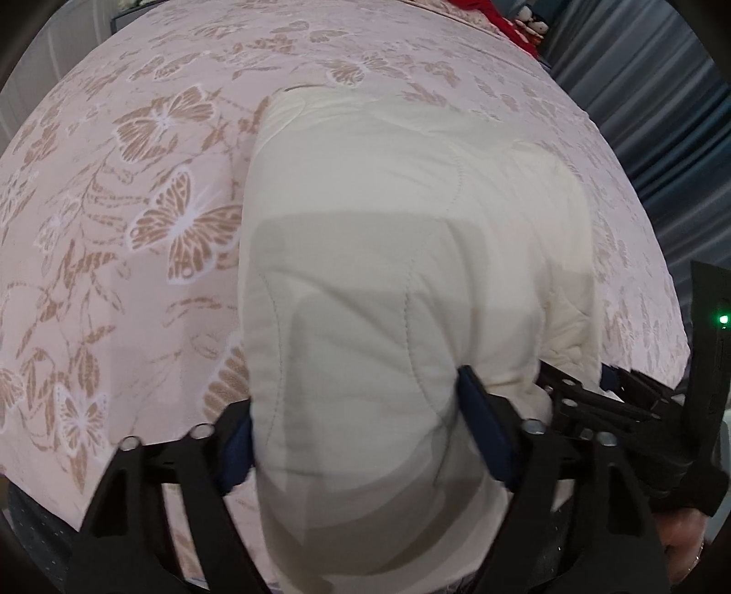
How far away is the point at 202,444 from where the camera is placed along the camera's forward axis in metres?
0.063

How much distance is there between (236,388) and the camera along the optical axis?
5.99 inches

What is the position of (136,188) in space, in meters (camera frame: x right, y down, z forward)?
(-0.203, -0.096, 0.173)

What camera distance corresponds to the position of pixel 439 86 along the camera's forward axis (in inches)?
13.45

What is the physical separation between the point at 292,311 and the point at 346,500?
7.1 centimetres

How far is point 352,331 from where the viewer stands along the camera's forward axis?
9.5 cm

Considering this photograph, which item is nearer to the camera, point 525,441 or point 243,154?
point 525,441

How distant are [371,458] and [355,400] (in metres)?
0.023

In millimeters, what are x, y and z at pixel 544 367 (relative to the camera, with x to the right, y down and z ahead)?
(106, 42, 139)

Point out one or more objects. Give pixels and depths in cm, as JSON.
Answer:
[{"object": "pink butterfly-print bedspread", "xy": [137, 257], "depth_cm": 15.8}, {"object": "cream quilted jacket", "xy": [402, 238], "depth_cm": 10.6}]

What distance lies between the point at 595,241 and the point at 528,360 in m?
0.347

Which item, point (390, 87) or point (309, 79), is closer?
point (309, 79)

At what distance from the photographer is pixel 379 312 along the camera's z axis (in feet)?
0.322

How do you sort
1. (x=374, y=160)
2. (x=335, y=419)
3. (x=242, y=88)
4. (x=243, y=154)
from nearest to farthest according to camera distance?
(x=335, y=419) → (x=374, y=160) → (x=243, y=154) → (x=242, y=88)

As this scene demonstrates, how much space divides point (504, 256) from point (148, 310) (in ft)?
0.716

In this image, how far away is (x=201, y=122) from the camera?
213 millimetres

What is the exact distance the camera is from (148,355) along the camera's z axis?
0.141 m

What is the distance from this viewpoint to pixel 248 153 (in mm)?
212
